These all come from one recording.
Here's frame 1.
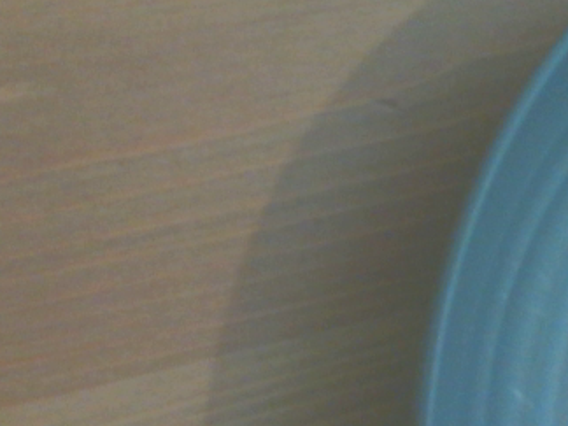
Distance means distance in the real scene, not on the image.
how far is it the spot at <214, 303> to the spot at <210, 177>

approx. 1.8 cm

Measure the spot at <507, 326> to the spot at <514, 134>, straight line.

approx. 3.3 cm

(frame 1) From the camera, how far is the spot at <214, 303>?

approx. 15.2 cm

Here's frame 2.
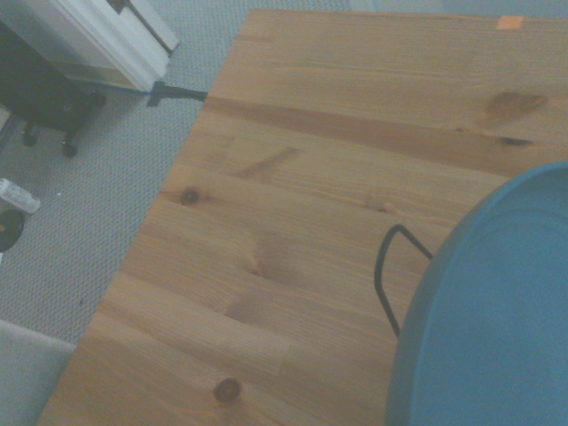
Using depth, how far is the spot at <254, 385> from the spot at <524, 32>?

approx. 41.3 cm

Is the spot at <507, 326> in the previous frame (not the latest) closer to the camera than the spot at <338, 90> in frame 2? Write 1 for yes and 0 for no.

1

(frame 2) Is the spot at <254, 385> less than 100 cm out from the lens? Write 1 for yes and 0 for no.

1

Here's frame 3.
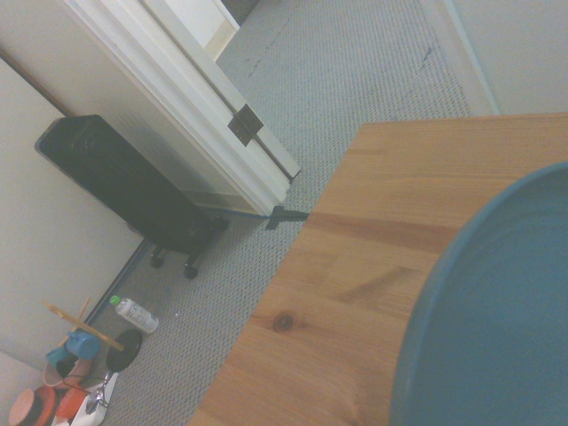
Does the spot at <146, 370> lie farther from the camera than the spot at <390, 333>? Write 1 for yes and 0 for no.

1

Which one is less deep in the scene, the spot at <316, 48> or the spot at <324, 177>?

the spot at <324, 177>

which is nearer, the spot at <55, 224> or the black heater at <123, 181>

the black heater at <123, 181>

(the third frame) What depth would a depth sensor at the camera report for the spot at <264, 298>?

approx. 55.4 cm

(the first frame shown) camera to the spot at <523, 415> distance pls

approx. 15.3 cm

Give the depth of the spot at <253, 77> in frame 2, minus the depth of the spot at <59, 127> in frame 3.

-115.3 cm

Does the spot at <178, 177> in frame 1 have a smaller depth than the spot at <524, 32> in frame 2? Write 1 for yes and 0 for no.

1

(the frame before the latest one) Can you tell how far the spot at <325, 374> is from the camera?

approx. 45.4 cm

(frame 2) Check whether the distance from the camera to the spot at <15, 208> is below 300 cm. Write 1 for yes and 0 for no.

1

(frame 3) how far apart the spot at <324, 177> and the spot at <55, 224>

approx. 106.1 cm

